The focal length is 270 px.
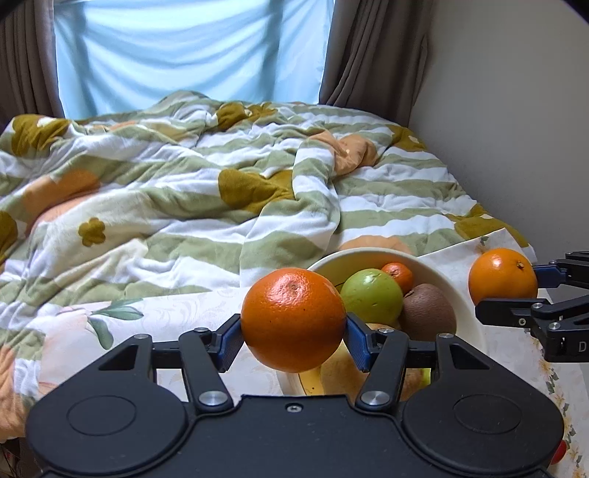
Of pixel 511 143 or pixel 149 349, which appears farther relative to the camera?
pixel 511 143

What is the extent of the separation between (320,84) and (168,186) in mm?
1041

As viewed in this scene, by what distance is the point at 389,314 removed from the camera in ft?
0.67

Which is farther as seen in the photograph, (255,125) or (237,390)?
(255,125)

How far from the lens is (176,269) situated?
443 mm

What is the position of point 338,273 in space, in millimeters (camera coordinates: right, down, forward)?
(38, 14, 240)

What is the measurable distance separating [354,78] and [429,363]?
1.27 meters

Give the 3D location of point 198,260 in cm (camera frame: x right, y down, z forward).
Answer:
(-16.6, 0.7, 45.9)

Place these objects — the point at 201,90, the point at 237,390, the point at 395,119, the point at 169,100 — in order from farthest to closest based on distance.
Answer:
the point at 395,119, the point at 201,90, the point at 169,100, the point at 237,390

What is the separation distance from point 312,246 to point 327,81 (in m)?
1.00

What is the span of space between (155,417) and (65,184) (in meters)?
0.71

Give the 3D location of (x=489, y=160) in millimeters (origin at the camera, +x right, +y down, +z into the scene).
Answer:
(691, -341, 747)

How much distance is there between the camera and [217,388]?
6.7 centimetres

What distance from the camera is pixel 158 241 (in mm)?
491

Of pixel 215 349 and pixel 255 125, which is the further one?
pixel 255 125

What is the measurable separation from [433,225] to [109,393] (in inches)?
24.29

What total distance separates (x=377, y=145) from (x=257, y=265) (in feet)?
2.05

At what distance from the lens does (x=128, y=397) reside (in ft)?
0.18

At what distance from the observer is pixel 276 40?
0.95 m

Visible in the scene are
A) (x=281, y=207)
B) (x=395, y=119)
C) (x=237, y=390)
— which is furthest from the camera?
(x=395, y=119)

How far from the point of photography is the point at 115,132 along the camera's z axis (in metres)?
0.56

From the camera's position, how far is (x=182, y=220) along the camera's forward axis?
53.3cm

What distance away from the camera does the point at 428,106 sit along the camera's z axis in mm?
978
